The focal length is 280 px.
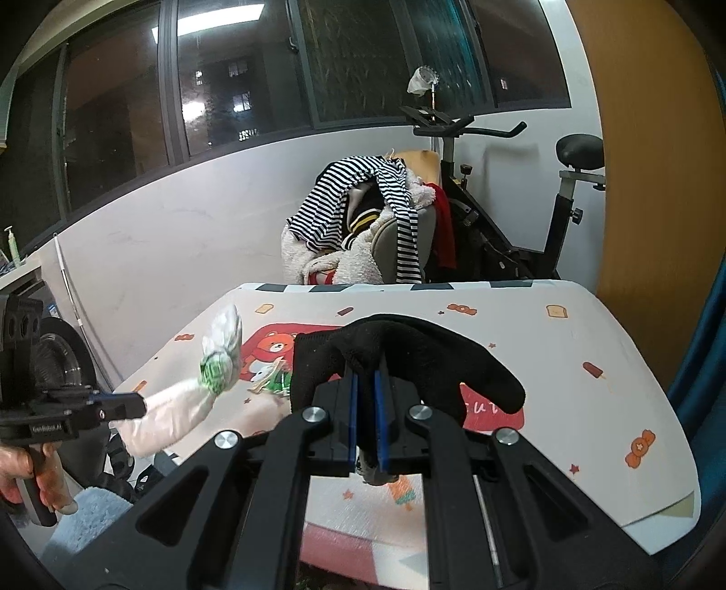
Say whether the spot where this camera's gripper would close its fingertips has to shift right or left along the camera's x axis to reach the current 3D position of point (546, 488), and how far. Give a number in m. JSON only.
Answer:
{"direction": "right", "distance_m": 0.045}

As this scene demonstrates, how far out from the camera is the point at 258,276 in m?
1.253

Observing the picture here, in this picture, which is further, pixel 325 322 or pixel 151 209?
pixel 151 209

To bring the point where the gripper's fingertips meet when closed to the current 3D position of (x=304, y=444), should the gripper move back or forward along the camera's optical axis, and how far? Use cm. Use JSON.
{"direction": "back", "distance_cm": 6.2}

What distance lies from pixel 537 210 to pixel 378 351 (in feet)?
4.215

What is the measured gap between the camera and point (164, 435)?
15.9 cm

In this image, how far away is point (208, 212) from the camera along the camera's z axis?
1.058 m

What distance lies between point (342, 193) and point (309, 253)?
0.279m

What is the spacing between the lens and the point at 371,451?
3.50 inches

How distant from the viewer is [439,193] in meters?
0.932

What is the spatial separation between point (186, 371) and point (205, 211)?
2.780 ft

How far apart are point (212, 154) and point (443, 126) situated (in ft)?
3.367

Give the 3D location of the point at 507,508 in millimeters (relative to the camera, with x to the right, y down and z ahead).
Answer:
(35, 52, 45)

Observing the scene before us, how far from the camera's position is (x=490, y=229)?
3.458ft

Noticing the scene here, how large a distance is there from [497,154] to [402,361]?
1.391 metres

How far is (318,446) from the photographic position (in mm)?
69

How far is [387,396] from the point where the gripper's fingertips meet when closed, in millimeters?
42

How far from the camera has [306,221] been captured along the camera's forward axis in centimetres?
106.8

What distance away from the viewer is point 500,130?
3.349 feet

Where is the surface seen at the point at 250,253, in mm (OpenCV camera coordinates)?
(-518, -170, 1206)

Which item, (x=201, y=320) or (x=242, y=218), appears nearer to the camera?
(x=201, y=320)

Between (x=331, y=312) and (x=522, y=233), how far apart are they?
106.7 centimetres

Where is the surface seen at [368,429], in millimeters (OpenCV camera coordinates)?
(2, 49, 91)

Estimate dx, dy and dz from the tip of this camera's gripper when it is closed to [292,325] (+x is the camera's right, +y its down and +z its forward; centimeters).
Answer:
(-15.0, 3.6, 44.4)

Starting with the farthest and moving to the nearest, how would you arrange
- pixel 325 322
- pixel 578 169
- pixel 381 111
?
pixel 381 111 > pixel 578 169 > pixel 325 322

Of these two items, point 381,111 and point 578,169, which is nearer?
point 578,169

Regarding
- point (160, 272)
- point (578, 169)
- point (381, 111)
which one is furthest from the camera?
point (381, 111)
